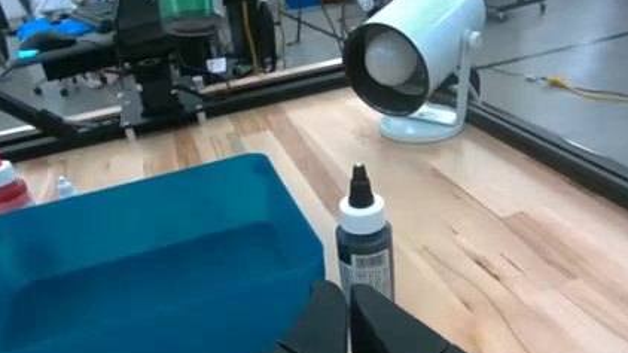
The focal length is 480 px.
Q1. Should the end effector go left or right so it's aligned with the blue bin at (x=116, y=289)?
A1. Left

Q2. Relative to my fingertips, how far to the side is the red bottle?
A2. 10.6 inches to the left

Q3. Report the distance the blue bin at (x=116, y=289) lies ahead of the fingertips along the gripper's heading.
A3. Approx. 10.4 inches

Q4. Along the gripper's pointing direction, how far is the fingertip plane from the red bottle?
A4. Approx. 12.1 inches

